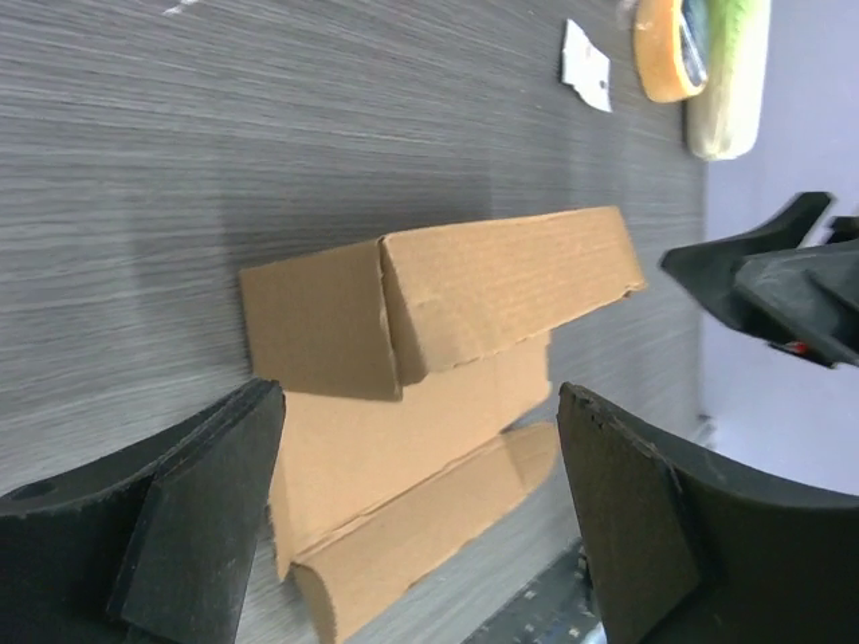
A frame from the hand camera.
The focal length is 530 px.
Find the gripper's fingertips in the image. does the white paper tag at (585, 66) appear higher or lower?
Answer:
higher
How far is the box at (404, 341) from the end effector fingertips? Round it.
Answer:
2 cm
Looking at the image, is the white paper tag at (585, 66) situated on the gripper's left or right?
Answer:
right
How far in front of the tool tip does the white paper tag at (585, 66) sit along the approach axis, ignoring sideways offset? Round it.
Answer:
35 cm
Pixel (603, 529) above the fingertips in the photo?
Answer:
no
